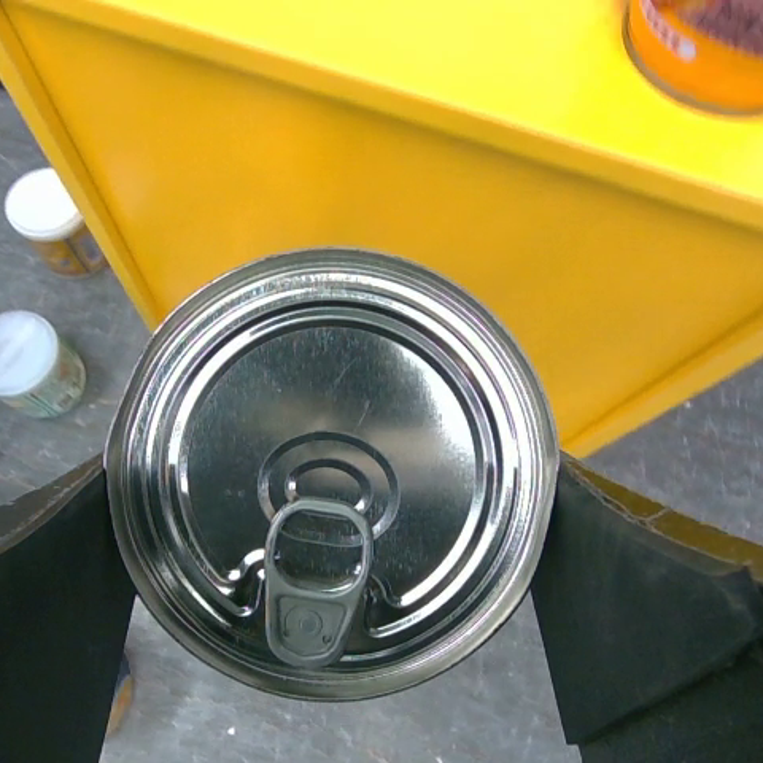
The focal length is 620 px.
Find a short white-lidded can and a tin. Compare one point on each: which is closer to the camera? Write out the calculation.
Short white-lidded can: at (19, 361), depth ~ 45.5 cm
Tin: at (331, 457), depth ~ 11.6 cm
Depths: 11.6 < 45.5
Answer: tin
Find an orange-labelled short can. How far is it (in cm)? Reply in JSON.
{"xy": [738, 56], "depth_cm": 18.1}
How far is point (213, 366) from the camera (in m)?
0.116
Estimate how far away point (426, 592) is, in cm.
11.3
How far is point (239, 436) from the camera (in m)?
0.116
